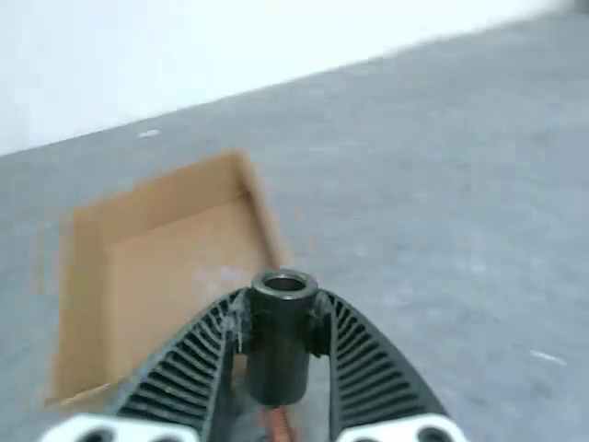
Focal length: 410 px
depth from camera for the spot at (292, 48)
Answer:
43.2 centimetres from the camera.
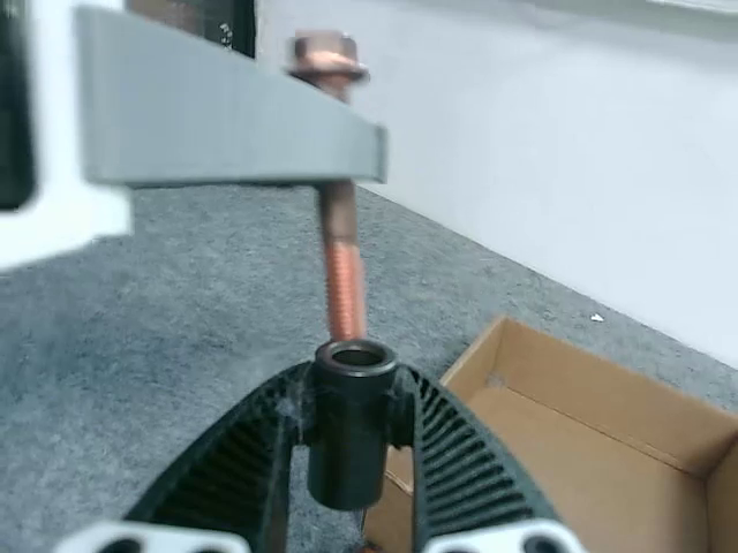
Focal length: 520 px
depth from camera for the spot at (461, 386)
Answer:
29.8 centimetres from the camera.
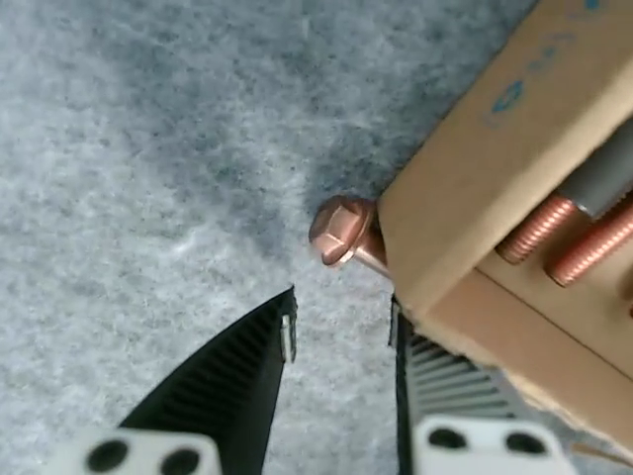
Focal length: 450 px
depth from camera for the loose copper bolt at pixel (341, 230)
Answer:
11.7 centimetres from the camera.
